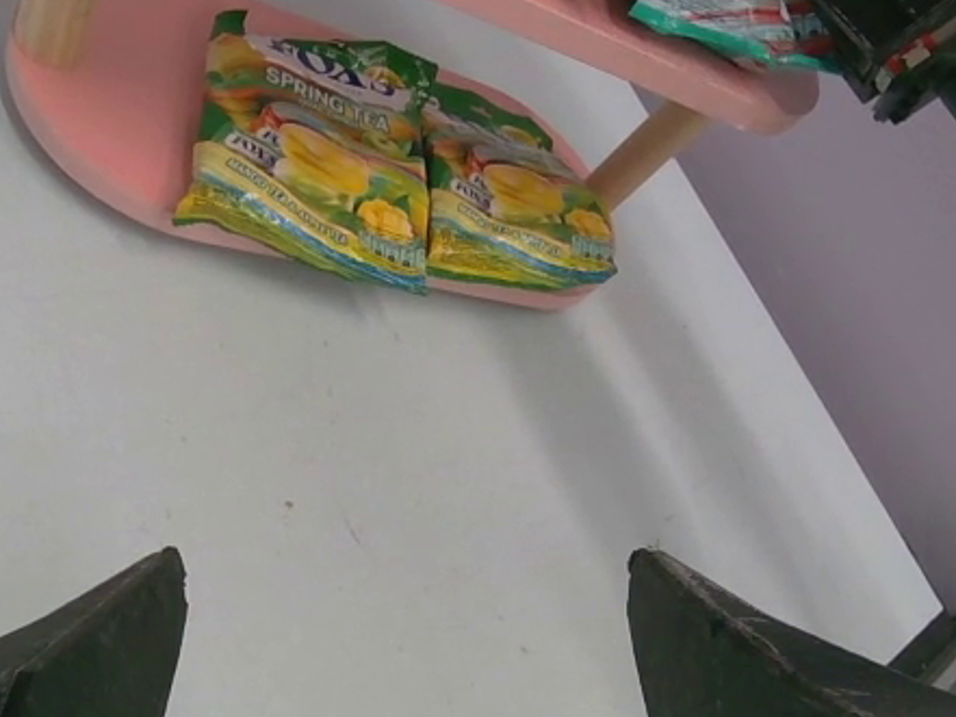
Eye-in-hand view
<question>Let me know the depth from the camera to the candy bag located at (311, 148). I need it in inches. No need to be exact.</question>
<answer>17 inches</answer>
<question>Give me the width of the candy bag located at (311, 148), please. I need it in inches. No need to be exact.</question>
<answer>5 inches</answer>
